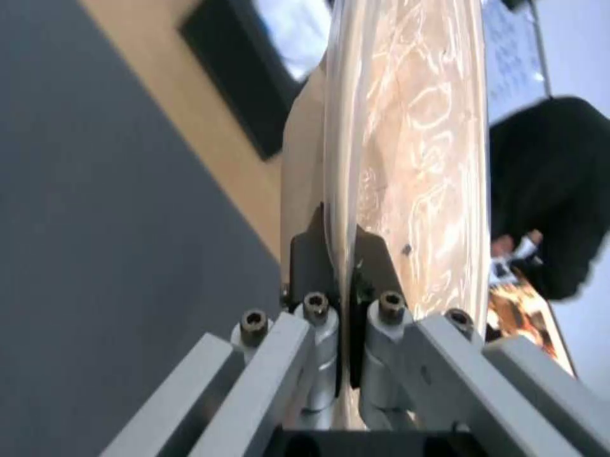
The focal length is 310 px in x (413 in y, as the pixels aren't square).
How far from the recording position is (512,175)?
1050 mm

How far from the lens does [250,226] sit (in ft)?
1.497

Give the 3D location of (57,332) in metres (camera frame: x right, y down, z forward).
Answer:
(-0.189, 0.057, 0.233)

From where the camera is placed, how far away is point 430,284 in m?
0.181

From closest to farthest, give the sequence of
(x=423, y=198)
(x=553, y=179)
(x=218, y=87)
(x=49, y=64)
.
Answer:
(x=423, y=198) → (x=49, y=64) → (x=218, y=87) → (x=553, y=179)

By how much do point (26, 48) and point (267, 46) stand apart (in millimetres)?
279

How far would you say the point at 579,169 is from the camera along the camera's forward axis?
37.59 inches

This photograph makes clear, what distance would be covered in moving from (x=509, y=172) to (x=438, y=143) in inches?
42.86

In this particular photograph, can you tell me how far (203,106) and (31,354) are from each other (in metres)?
0.303

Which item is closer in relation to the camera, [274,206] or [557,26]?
[274,206]

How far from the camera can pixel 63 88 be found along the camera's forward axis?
0.927 ft

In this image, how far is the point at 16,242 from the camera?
22.7 centimetres

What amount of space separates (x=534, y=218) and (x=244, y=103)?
3.396 ft

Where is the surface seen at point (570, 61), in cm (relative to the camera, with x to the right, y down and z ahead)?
(206.0, -99.3, 236.7)

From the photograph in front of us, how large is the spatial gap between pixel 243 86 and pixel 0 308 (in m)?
0.339

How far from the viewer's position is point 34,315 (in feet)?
0.737

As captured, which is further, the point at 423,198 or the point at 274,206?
the point at 274,206

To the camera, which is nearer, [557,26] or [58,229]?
[58,229]

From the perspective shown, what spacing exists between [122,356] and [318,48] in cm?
41.2

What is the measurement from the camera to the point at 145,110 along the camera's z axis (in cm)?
35.1

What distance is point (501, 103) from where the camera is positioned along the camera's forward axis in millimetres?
2478

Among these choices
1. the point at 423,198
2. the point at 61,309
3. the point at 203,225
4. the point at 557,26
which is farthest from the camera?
the point at 557,26

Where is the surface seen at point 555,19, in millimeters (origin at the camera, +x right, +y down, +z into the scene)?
(1876, -1193, 2282)
